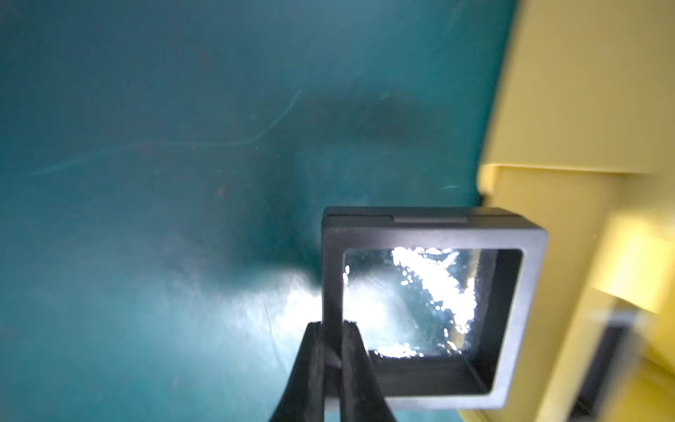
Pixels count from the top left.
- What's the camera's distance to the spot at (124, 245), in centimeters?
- about 10.2 cm
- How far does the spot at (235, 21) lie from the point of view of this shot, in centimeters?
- about 9.7 cm
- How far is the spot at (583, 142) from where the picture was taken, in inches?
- about 3.3 in
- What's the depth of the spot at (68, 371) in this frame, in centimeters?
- about 10.6 cm
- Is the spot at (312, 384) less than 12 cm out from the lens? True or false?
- true
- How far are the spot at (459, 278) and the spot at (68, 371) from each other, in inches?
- about 6.9 in
